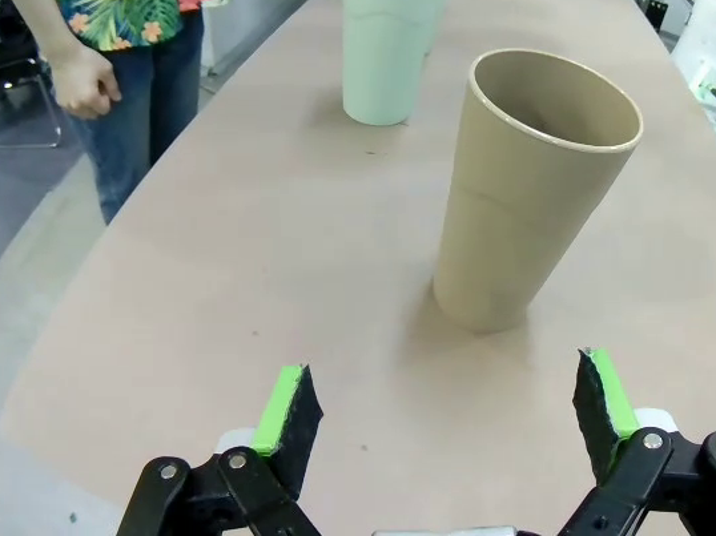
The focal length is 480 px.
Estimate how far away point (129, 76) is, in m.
0.663
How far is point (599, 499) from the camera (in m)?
0.071
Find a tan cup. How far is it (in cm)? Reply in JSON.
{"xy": [535, 192], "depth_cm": 20.2}
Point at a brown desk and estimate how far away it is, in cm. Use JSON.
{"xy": [224, 244], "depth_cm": 32.6}
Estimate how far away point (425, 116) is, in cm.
46.9
